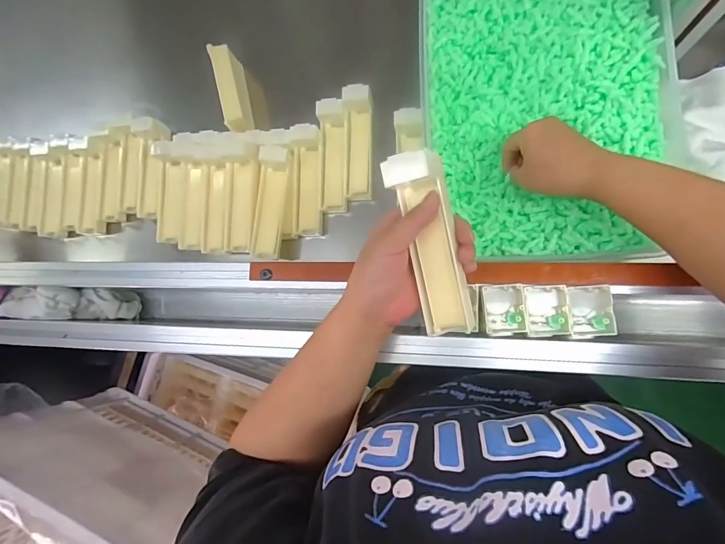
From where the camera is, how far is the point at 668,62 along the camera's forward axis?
38.9 cm

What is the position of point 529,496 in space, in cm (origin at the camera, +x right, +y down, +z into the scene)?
(8.9, 11.9, 21.0)

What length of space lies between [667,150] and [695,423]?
282mm

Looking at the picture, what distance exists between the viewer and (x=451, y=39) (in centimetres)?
44.8

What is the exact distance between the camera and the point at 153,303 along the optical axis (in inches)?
22.93

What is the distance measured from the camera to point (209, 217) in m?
0.54

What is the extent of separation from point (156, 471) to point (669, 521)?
572 mm

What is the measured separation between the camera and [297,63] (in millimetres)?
2567

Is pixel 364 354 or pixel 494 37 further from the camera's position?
pixel 494 37

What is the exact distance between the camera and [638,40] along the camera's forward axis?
40.7cm

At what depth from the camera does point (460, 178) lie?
0.48 metres

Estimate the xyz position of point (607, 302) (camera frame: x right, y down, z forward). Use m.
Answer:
(0.214, 0.027, 0.346)

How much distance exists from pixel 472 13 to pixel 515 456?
450 mm

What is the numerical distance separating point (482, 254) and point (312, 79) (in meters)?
2.56

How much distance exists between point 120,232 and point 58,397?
53.7cm

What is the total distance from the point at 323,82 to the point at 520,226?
2.54 meters

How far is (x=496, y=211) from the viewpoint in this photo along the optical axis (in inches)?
17.95

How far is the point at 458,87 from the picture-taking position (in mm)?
463

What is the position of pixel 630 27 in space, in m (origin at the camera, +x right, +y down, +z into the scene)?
(0.279, -0.254, 0.411)

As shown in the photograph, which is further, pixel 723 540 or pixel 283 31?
pixel 283 31

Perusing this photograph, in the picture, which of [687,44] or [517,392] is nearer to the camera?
[517,392]

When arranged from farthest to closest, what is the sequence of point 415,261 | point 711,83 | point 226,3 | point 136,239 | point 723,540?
point 226,3
point 136,239
point 711,83
point 415,261
point 723,540

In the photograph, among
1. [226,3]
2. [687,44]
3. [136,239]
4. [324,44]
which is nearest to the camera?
[687,44]
